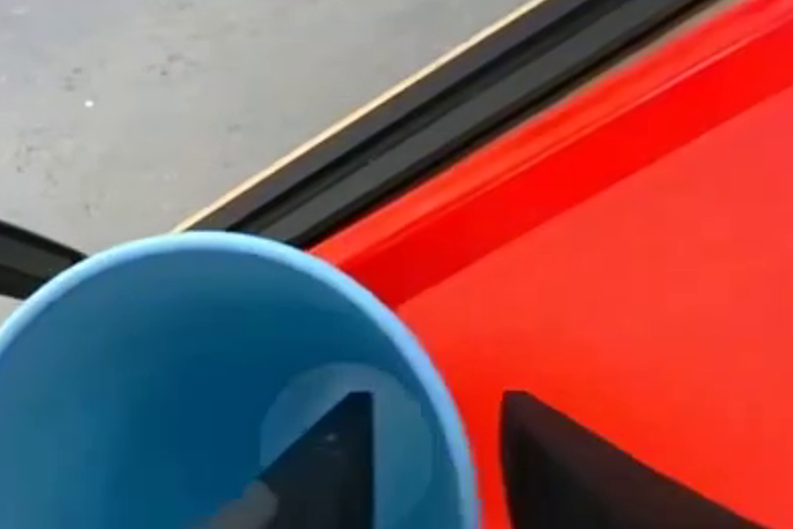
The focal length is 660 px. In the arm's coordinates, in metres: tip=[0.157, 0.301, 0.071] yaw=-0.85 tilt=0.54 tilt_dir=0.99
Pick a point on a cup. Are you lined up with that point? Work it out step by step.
Cup: pixel (200, 434)
Going straight down, the gripper lands at: (457, 431)
Offset right in the image ≈ -0.054 m
Offset up in the image ≈ -0.001 m
Image right, in the arm's axes = (cos(yaw), sin(yaw)) = (cos(-0.85), sin(-0.85)) = (0.660, -0.751)
Image up, in the arm's axes = (-sin(yaw), cos(yaw)) = (0.751, 0.660)
Move = offset right × image right + offset up × image up = -0.054 × (0.660, -0.751) + (-0.001) × (0.751, 0.660) = (-0.036, 0.040) m
Goal = tip + move = (0.157, 0.301) + (-0.036, 0.040) = (0.121, 0.341) m
Distance to move = √((-0.036)² + 0.040²) = 0.054 m
Lined up (within 0.02 m)? 0.054 ≥ 0.02, so no
